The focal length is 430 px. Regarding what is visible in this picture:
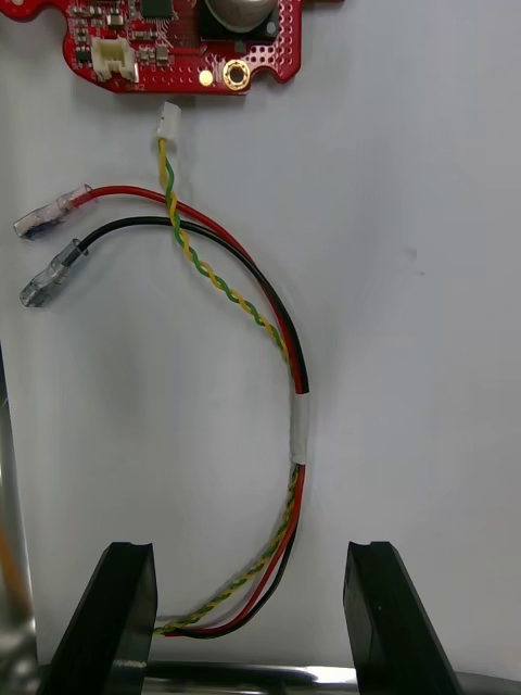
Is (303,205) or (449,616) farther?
(449,616)

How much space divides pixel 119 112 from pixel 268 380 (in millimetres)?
79

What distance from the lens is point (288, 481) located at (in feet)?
0.44

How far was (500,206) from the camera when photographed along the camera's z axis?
0.360 ft

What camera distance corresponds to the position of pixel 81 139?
10.4 centimetres

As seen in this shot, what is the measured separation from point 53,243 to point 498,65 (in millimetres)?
117

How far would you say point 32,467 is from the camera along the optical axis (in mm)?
134

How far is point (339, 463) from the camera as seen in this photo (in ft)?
0.44

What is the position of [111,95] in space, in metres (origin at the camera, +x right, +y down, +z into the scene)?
(-0.033, -0.060, 0.101)

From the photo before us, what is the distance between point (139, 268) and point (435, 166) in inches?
3.15

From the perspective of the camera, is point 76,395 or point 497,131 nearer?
point 497,131

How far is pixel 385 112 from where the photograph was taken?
0.336ft

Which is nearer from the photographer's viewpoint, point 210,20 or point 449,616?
point 210,20

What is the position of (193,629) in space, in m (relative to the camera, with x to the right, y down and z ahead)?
(-0.021, 0.104, 0.156)

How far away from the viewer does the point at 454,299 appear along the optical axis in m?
0.12

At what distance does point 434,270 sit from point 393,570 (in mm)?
76

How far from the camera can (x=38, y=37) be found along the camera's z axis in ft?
0.32
